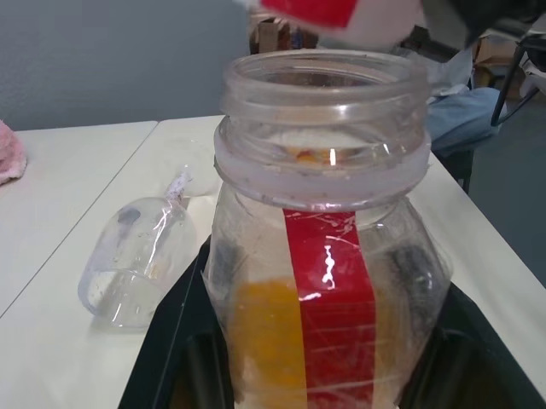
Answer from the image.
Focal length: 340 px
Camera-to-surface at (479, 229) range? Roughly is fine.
Around 29 cm.

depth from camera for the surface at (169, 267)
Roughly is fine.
Around 23 cm.

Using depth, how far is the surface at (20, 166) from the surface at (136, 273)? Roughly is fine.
Around 36 cm.

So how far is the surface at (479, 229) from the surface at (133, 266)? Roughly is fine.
Around 28 cm.

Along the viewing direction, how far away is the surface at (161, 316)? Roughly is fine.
Around 6 cm.

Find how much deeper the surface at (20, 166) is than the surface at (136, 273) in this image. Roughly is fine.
Around 24 cm.

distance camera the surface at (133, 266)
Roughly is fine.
Around 21 cm.

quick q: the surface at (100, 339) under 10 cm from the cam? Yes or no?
No.

